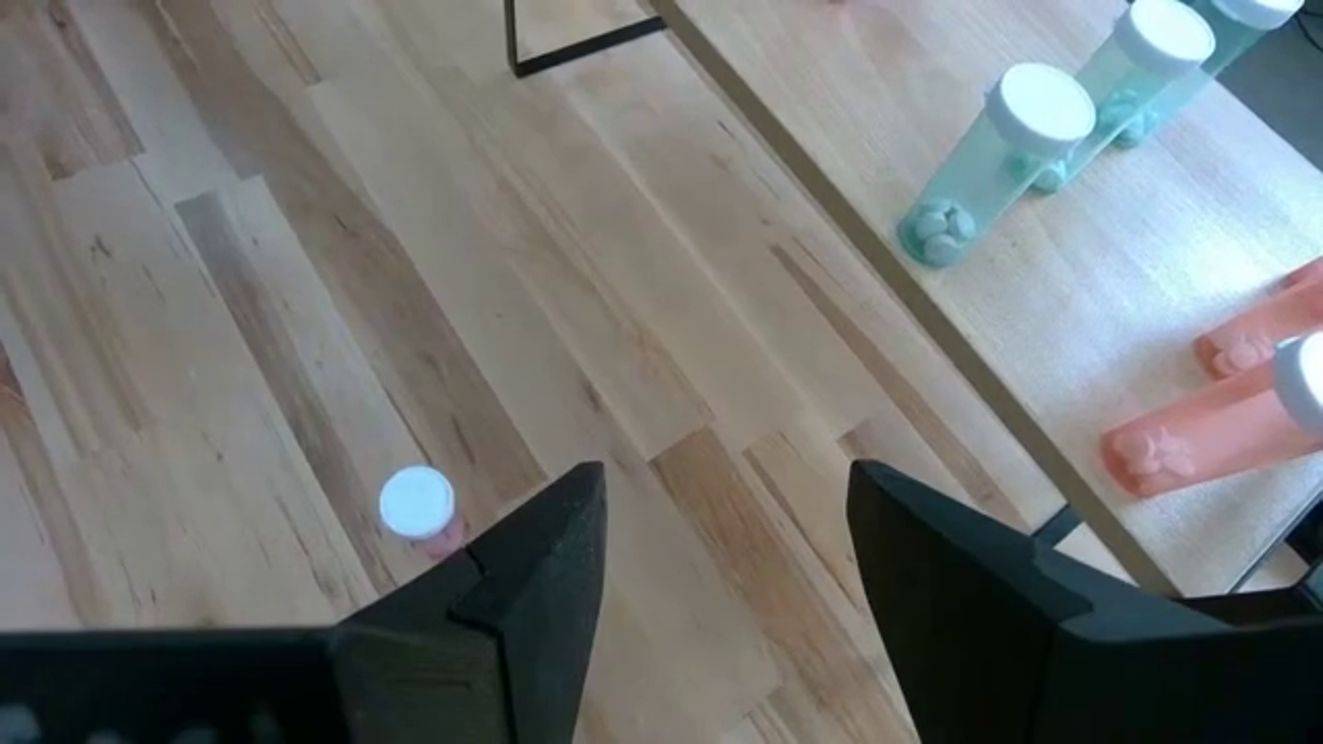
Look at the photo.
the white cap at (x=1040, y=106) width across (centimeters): 2.5
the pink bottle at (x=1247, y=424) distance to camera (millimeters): 161
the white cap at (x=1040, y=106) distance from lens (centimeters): 16.6
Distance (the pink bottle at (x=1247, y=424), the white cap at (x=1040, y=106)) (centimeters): 9.3
